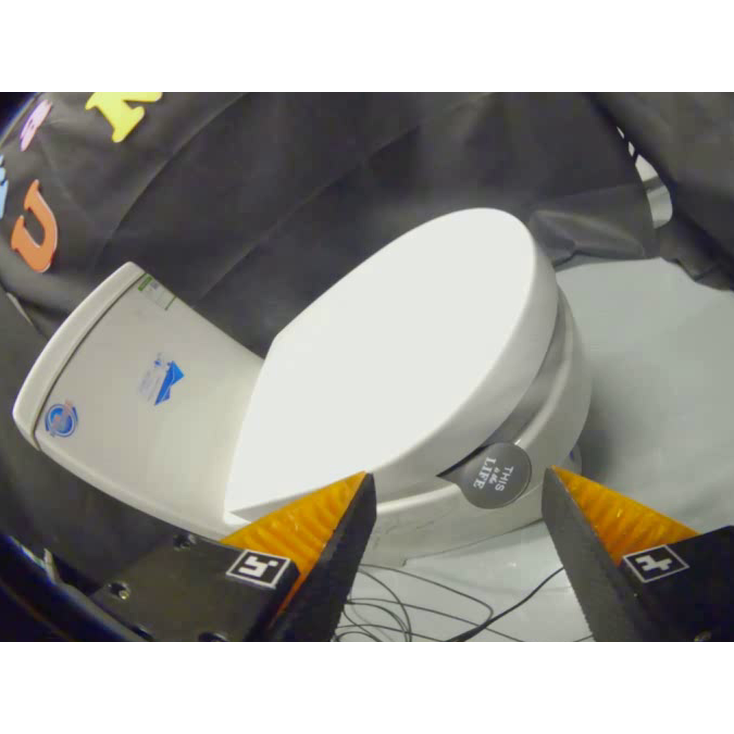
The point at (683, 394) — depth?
Approx. 37.6 centimetres.
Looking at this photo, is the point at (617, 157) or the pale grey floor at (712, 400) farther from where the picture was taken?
The point at (617, 157).
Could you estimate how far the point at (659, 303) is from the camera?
Approx. 49.7 centimetres.
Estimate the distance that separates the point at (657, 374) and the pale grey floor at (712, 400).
Approx. 11.9 centimetres.
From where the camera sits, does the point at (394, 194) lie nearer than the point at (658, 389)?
No.
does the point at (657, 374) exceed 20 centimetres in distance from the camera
Yes.
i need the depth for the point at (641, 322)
Approx. 50.9 centimetres.
